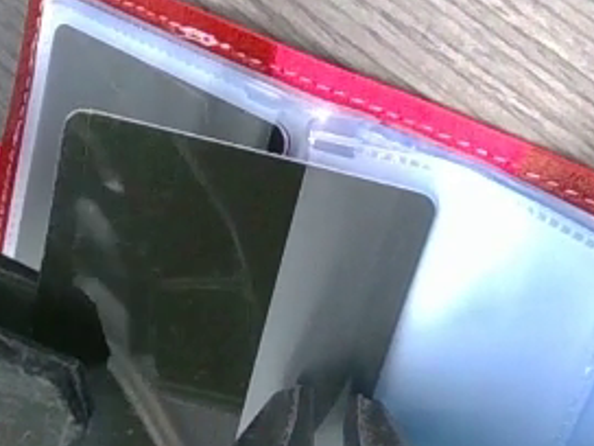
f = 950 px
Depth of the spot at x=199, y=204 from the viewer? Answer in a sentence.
The camera is separated from the spot at x=199, y=204 by 146 millimeters.
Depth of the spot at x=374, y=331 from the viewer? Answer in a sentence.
The camera is separated from the spot at x=374, y=331 by 144 millimeters.
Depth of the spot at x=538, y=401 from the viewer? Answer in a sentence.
The camera is separated from the spot at x=538, y=401 by 133 millimeters.
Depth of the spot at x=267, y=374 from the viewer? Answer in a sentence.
The camera is separated from the spot at x=267, y=374 by 149 millimeters.
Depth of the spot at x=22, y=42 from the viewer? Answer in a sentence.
The camera is separated from the spot at x=22, y=42 by 187 millimeters.
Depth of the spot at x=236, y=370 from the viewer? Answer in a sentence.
The camera is separated from the spot at x=236, y=370 by 149 millimeters.
